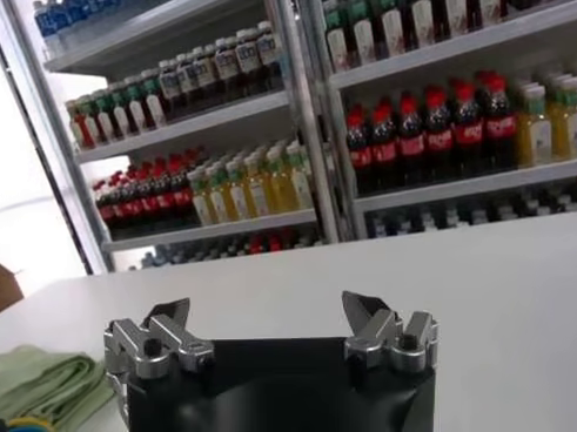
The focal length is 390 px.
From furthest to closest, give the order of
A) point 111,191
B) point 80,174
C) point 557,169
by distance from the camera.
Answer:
point 80,174 > point 111,191 > point 557,169

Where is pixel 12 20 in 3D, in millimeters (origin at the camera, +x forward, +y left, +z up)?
(1693, 1294, 917)

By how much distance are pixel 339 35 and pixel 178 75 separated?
1.539ft

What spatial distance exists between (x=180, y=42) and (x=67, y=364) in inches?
45.97

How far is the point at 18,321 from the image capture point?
0.74 metres

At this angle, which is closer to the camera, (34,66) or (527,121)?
(527,121)

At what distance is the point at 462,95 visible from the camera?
1.02m

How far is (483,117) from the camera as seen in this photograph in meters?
1.02

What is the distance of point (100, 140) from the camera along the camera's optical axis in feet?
4.15

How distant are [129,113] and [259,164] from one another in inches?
18.15

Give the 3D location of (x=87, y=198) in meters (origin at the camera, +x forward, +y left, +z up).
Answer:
(1.946, 1.061, 0.090)

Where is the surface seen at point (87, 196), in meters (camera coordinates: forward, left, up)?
(1.940, 1.058, 0.102)

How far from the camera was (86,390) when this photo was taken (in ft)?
1.50

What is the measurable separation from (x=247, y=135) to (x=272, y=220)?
1.169ft

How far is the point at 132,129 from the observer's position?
1.21m

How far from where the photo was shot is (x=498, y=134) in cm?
98.9

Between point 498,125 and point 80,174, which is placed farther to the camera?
point 80,174

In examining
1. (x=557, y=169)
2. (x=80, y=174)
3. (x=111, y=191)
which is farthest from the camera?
(x=80, y=174)

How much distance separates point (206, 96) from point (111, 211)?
21.95 inches

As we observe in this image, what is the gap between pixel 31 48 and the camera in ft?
5.76

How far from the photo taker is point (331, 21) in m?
1.02

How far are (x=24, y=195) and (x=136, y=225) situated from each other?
4.634 ft

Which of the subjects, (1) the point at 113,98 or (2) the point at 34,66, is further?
(2) the point at 34,66
